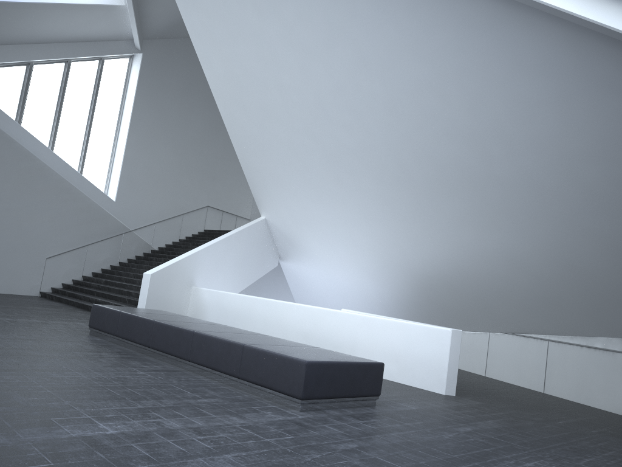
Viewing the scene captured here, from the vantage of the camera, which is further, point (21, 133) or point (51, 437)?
point (21, 133)

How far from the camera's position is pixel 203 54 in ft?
46.2

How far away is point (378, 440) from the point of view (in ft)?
17.4

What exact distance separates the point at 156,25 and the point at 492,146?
1564cm

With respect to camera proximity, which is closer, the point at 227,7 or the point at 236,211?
the point at 227,7

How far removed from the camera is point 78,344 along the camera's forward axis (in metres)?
8.66

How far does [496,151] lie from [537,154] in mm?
736

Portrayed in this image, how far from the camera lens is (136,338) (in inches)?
346

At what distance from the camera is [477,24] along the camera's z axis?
7.72 metres

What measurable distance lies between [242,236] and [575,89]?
38.0ft

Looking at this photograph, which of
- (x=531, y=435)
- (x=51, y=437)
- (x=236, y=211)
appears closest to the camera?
(x=51, y=437)

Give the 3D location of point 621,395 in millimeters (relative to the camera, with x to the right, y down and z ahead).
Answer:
(5579, 2912, 9691)

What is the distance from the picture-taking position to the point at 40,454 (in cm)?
362

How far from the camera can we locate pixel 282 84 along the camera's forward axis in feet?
40.5

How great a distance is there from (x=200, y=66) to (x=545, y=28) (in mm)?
18978

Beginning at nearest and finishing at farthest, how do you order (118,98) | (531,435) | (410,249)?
(531,435)
(410,249)
(118,98)

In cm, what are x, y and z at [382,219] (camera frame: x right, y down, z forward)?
(175, -35, 1309)

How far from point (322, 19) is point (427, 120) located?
2705mm

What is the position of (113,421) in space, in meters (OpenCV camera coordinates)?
(-1.70, 1.62, 4.63)

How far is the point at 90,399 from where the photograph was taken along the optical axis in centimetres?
528

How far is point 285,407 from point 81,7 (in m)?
15.2

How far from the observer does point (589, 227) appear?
8.70 metres
